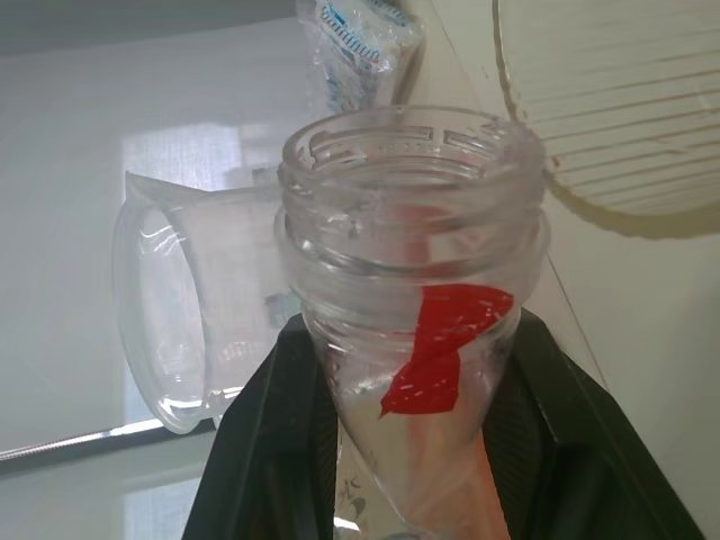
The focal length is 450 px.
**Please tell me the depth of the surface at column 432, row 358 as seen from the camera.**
0.062 metres.

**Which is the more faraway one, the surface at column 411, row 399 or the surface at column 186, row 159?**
The surface at column 186, row 159.

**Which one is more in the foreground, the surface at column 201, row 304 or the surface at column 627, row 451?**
The surface at column 627, row 451.

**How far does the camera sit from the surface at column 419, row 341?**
0.062 metres.

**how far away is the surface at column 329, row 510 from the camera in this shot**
0.067 metres.

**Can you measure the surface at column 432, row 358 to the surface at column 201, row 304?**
0.247 metres.

